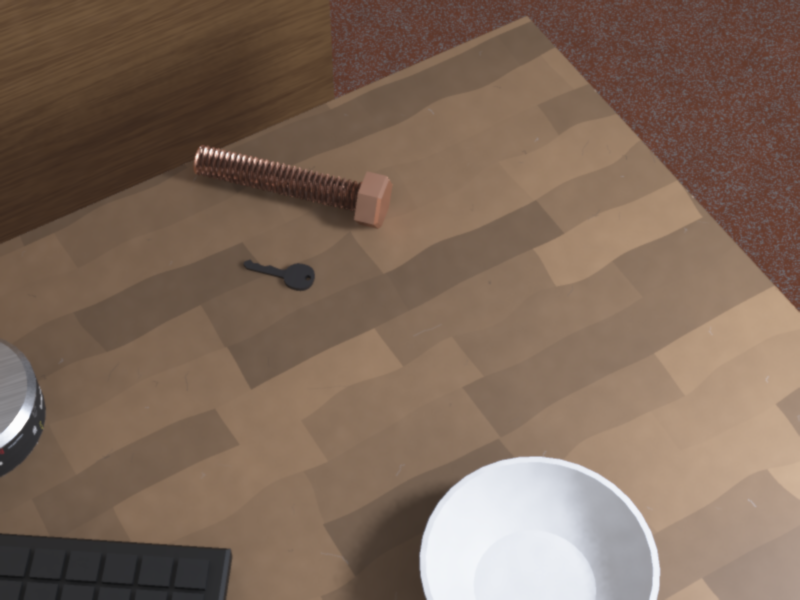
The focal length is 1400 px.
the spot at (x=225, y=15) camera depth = 1.297 metres.
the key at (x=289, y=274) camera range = 0.854 metres.
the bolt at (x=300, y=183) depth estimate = 0.871 metres.
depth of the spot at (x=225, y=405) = 0.805 metres.
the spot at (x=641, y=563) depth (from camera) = 0.723 metres.
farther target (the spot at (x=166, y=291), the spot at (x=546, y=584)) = The spot at (x=166, y=291).
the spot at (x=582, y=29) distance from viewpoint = 2.211 metres.
